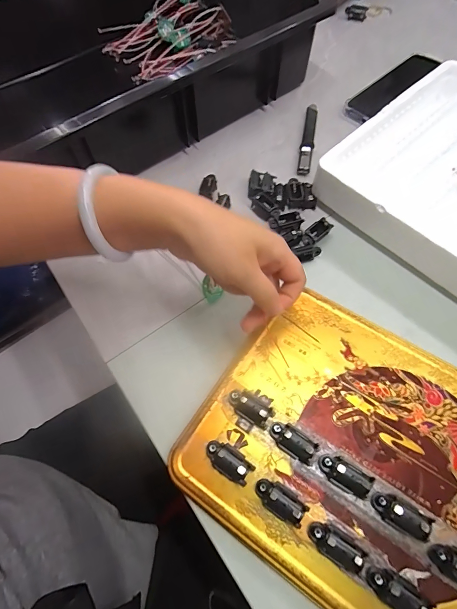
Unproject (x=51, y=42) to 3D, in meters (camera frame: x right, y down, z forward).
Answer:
(-0.257, -0.380, 0.476)

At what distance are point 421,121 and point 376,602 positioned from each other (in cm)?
44.1

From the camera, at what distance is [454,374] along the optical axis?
26.3cm

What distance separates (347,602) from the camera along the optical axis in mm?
201

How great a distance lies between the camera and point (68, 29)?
476 mm

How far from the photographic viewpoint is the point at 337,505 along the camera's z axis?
0.224 meters

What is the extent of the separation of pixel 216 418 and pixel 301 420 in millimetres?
65

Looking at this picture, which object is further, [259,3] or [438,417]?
[259,3]

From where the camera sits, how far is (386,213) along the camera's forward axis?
300 mm

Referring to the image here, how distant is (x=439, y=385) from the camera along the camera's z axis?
260mm

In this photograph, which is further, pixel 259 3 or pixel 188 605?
pixel 259 3

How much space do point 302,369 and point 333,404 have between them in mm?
35

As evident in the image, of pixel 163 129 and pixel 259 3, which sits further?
pixel 259 3

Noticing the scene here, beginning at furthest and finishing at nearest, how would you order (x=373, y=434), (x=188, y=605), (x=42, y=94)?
1. (x=42, y=94)
2. (x=188, y=605)
3. (x=373, y=434)

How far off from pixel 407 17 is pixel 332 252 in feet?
1.576

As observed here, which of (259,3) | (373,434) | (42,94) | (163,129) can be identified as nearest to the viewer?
(373,434)

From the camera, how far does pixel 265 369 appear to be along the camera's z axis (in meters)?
0.270

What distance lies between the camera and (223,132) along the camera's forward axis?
424 mm

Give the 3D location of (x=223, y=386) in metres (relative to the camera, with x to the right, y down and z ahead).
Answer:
(-0.004, 0.066, 0.264)

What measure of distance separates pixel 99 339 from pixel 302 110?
38.8cm

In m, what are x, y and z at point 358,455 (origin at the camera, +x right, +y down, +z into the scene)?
(0.094, 0.109, 0.237)

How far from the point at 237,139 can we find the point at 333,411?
33.7cm

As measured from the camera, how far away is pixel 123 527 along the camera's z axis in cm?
36.3
